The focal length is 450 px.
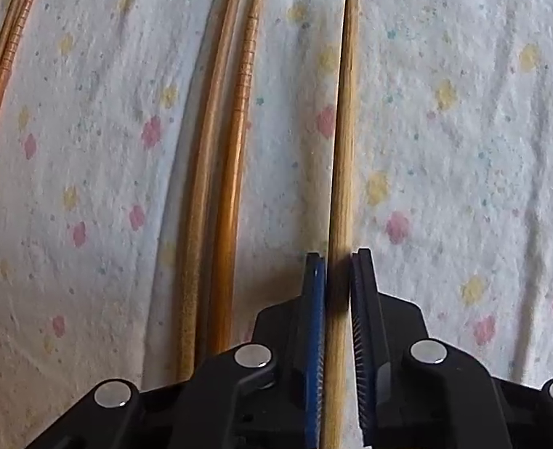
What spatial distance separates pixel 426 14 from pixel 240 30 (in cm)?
6.1

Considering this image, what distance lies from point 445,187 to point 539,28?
0.202 feet

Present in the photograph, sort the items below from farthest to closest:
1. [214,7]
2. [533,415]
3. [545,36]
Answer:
[214,7] > [545,36] > [533,415]

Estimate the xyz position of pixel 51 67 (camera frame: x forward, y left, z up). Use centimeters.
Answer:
(15.8, 9.3, 5.9)

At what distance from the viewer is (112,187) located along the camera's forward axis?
0.154m

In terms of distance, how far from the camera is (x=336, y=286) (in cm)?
12.8

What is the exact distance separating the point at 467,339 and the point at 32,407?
188mm

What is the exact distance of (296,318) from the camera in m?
0.089

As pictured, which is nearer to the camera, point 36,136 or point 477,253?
point 477,253

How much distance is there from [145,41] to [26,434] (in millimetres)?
190

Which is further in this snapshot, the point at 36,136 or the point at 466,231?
the point at 36,136

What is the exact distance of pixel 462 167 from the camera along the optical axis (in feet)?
0.413

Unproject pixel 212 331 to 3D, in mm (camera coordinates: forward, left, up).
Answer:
(146, 22, -36)

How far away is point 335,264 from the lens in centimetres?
13.1

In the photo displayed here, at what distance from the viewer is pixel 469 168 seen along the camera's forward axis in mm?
125

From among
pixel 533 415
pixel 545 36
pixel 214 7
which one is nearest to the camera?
pixel 533 415

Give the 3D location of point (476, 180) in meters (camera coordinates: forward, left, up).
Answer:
(0.125, -0.060, 0.012)

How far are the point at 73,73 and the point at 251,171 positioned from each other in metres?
0.084

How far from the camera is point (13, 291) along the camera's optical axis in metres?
0.171

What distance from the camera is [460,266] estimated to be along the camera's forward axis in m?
0.129

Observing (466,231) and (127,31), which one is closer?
(466,231)

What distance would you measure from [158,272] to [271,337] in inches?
3.04

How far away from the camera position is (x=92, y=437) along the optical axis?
0.059m
